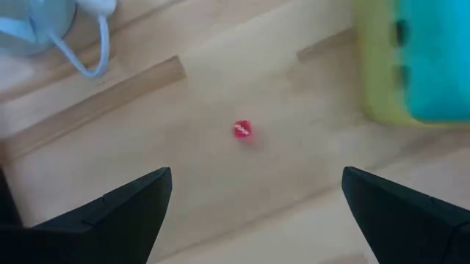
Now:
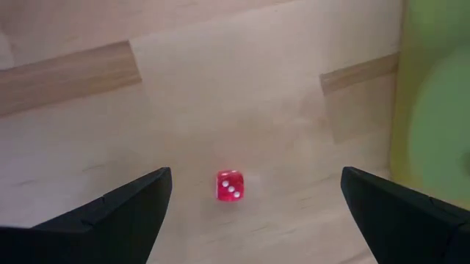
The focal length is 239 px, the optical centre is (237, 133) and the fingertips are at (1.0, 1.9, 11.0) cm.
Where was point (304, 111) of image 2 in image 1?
[289, 77]
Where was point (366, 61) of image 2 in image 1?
[329, 37]
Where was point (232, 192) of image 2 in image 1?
[244, 132]
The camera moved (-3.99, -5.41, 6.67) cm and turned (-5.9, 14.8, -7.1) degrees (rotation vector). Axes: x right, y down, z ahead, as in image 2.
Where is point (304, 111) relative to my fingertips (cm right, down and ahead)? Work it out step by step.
Same point in image 1: (289, 77)
Lens distortion: small
Corrected for the turn = (289, 77) rotated by (5.9, -14.8, 7.1) degrees = (235, 55)
Shift in x = 235 - 304 = -69 px
Pixels from centre = 235 - 237 = -2 px
Depth = (focal length * move right - pixels from centre * move ahead) / shift = (239 * (-3.99) - (-2) * 6.67) / (-69) = (-953.61 - (-13.34)) / (-69) = -940.27 / (-69) = 13.6 cm
Right of the camera = (x - centre x) * depth / focal length = (304 - 237) * 13.6 / 239 = 3.8 cm
Down from the camera = (y - centre y) * depth / focal length = (111 - 133) * 13.6 / 239 = -1.3 cm
Offset = (right, down, depth) - fingertips = (3.8, -1.3, 13.6) - (1.0, 1.9, 11.0) = (2.8, -3.2, 2.6) cm
Between the fingers? no
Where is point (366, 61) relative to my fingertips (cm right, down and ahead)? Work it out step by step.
Same point in image 1: (329, 37)
Lens distortion: small
Corrected for the turn = (329, 37) rotated by (5.9, -14.8, 7.1) degrees = (278, 23)
Shift in x = 278 - 366 = -88 px
Pixels from centre = 278 - 237 = 41 px
Depth = (focal length * move right - pixels from centre * move ahead) / shift = (239 * (-3.99) - 41 * 6.67) / (-88) = (-953.61 - 273.47) / (-88) = -1227.08 / (-88) = 13.9 cm
Right of the camera: about 7.6 cm
Down from the camera: about -4.3 cm
Offset = (right, down, depth) - fingertips = (7.6, -4.3, 13.9) - (1.0, 1.9, 11.0) = (6.6, -6.2, 2.9) cm
Between the fingers? no
